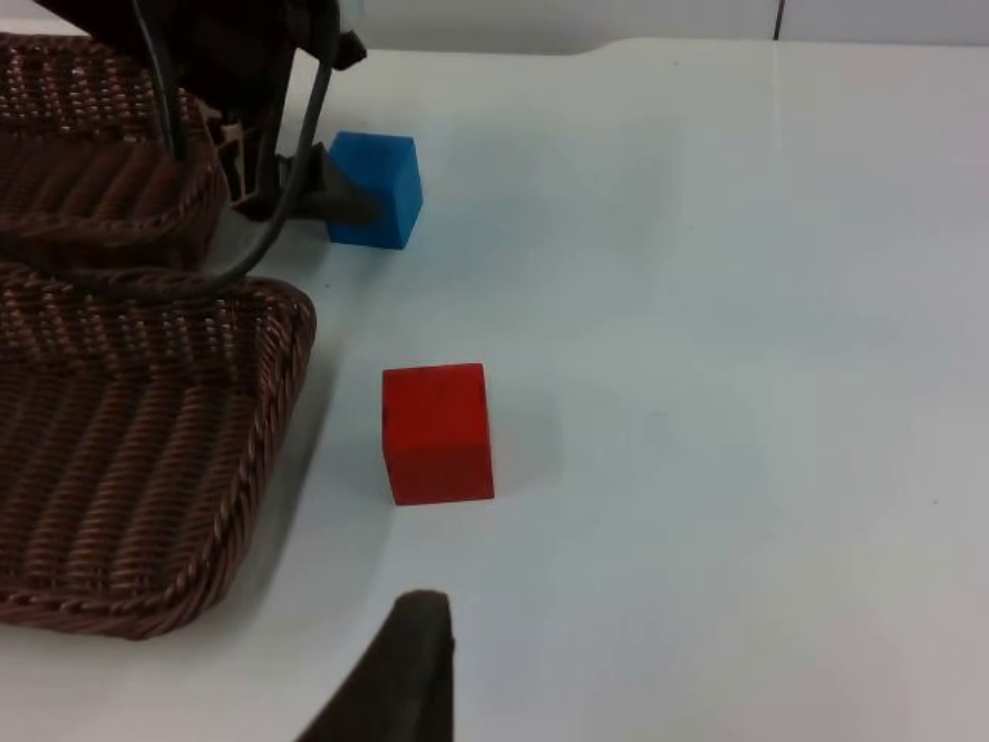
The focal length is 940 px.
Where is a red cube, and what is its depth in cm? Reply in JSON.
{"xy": [436, 432], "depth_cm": 43.3}
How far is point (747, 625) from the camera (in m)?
0.417
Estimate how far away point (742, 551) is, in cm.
44.0
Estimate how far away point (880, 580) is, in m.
0.427
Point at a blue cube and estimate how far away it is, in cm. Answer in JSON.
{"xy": [379, 186], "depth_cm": 55.4}
